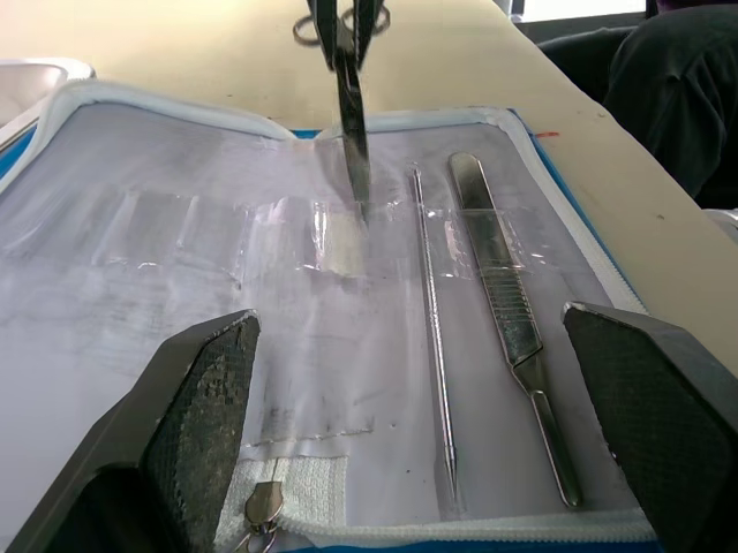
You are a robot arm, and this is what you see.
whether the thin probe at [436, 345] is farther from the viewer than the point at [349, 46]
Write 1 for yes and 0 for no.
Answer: 0
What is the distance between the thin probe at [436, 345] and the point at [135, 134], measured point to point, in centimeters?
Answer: 15cm
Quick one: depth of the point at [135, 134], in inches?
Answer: 7in
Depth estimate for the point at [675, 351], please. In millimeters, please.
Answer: 67mm
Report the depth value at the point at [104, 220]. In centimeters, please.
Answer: 14cm
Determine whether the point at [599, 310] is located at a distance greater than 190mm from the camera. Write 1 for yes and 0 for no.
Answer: 0
